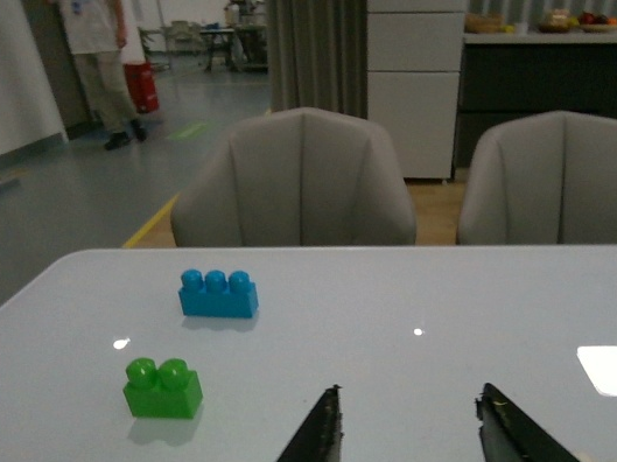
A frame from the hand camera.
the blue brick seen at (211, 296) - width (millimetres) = 62
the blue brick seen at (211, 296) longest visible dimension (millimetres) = 100
